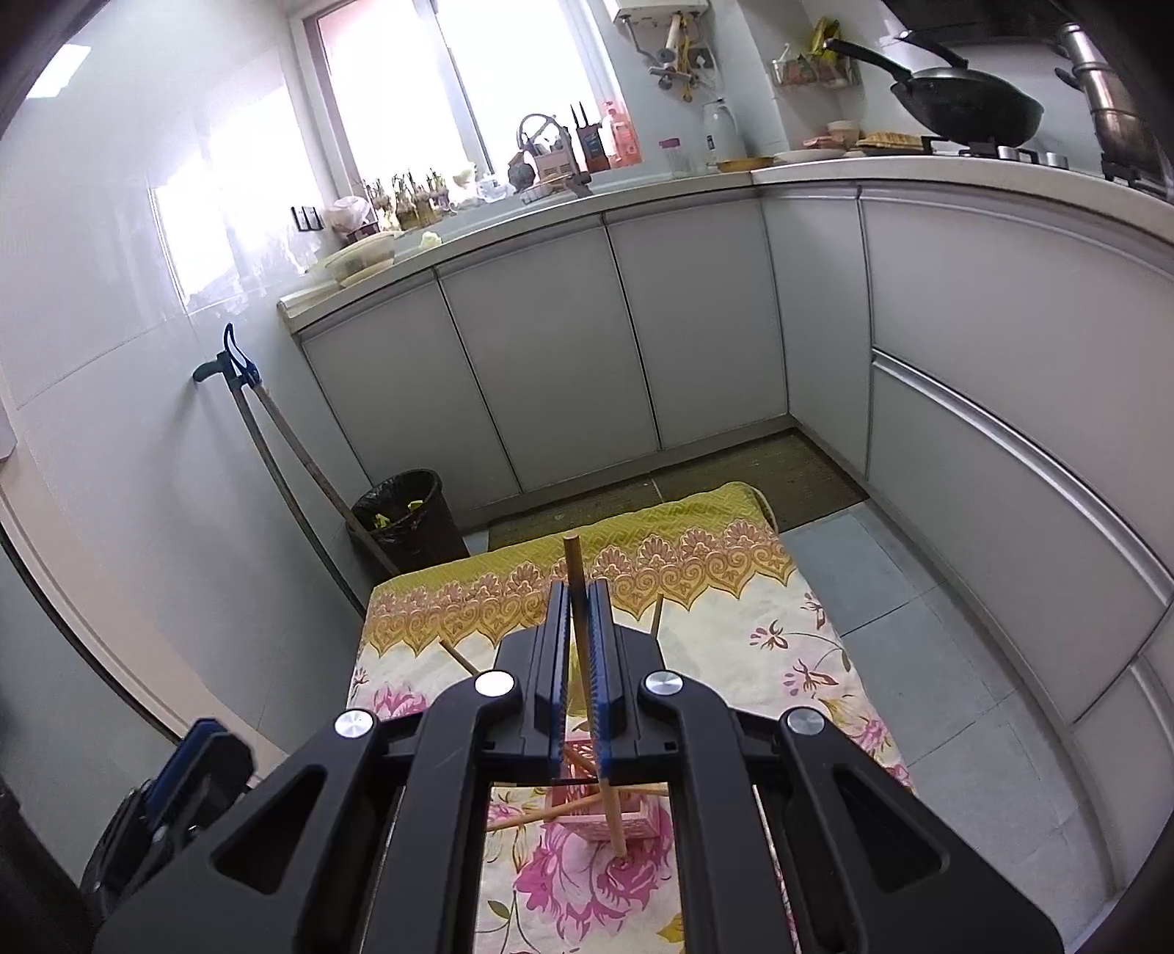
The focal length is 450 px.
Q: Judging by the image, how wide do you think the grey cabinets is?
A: ~393 mm.
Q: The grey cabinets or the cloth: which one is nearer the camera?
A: The cloth.
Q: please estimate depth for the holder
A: ~268 mm.
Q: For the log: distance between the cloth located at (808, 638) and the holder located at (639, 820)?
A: ~266 mm.
